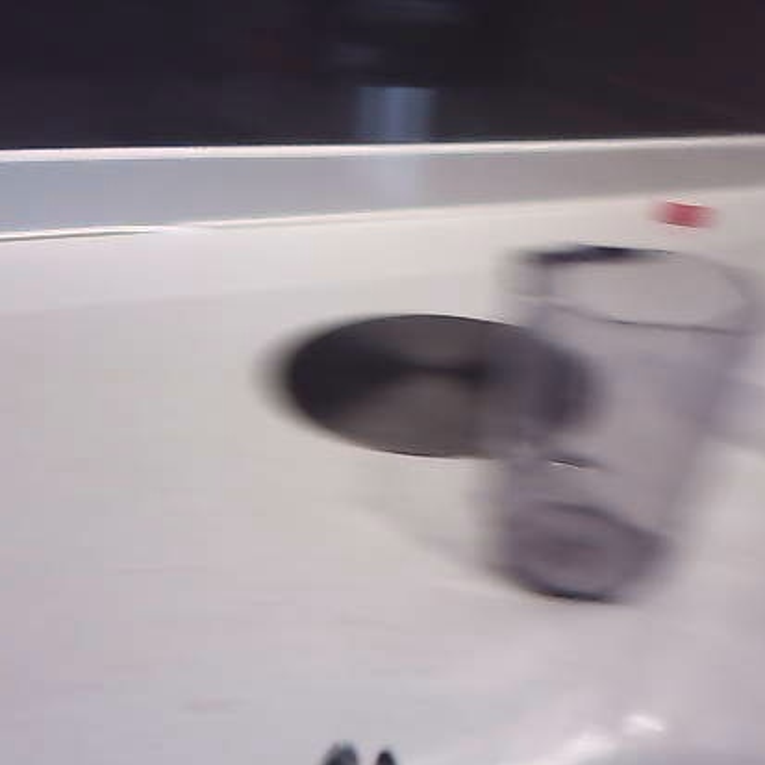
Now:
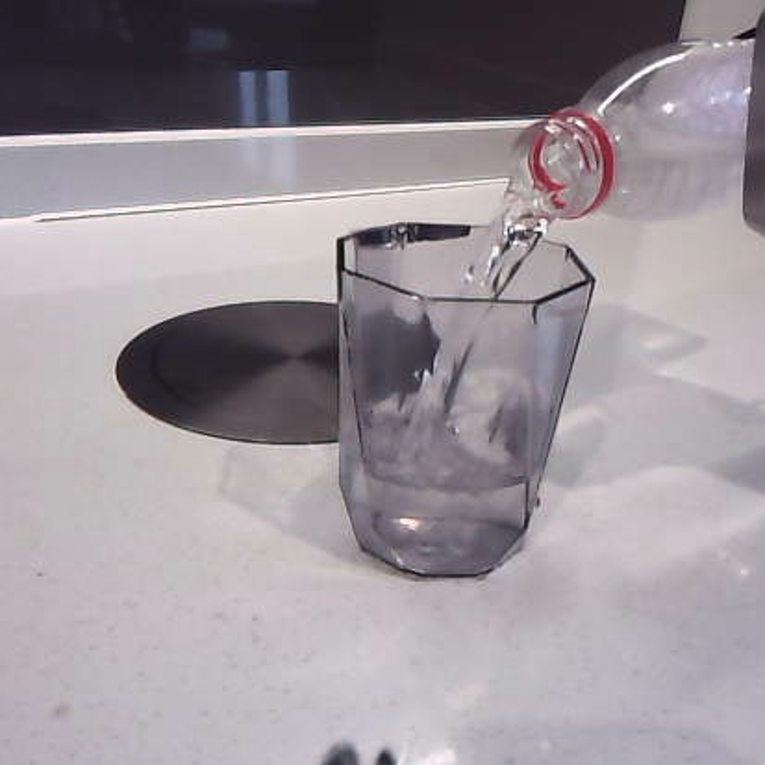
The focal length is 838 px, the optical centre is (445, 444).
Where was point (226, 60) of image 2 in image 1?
[375, 75]
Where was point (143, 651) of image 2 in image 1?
[285, 650]
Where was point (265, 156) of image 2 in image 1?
[406, 171]
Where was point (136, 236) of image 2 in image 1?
[281, 246]
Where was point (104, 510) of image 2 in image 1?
[250, 509]
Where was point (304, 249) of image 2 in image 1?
[441, 262]
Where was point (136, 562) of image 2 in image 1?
[279, 561]
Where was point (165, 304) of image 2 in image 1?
[311, 313]
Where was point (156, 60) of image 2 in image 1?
[309, 77]
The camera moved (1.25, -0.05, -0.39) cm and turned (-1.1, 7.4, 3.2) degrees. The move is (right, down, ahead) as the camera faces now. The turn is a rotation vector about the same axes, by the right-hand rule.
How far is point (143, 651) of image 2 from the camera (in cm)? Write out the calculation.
Match in image 1: (285, 650)
Lens distortion: small
With the camera's turn undone = (285, 650) rotated by (1.1, -7.4, -3.2) degrees = (182, 651)
Disparity in x = 182 − 143 = 39 px
Pixels from centre = 182 − 445 = -263 px
Depth = (focal length × move right − pixels from centre × move ahead) ÷ disparity = (838 × 1.25 − (-263) × (-0.39)) ÷ 39 = (1047.5 − 102.57) ÷ 39 = 944.93 ÷ 39 = 24.2 cm
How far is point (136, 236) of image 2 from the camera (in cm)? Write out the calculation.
Match in image 1: (281, 246)
Lens distortion: small
With the camera's turn undone = (281, 246) rotated by (1.1, -7.4, -3.2) degrees = (152, 234)
Disparity in x = 152 − 136 = 16 px
Pixels from centre = 152 − 445 = -293 px
Depth = (focal length × move right − pixels from centre × move ahead) ÷ disparity = (838 × 1.25 − (-293) × (-0.39)) ÷ 16 = (1047.5 − 114.27) ÷ 16 = 933.23 ÷ 16 = 58.3 cm
